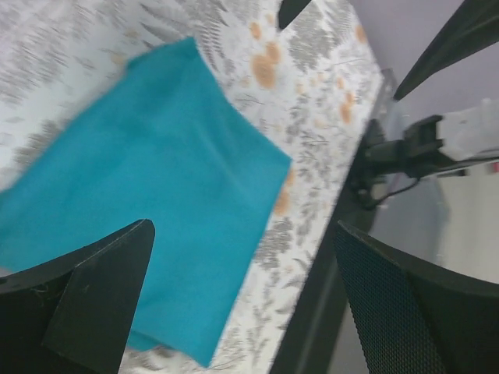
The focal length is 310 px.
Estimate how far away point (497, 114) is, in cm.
41.4
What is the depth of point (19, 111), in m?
0.21
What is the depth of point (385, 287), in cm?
9.2
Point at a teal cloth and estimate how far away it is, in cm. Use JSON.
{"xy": [161, 151], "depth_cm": 26.6}
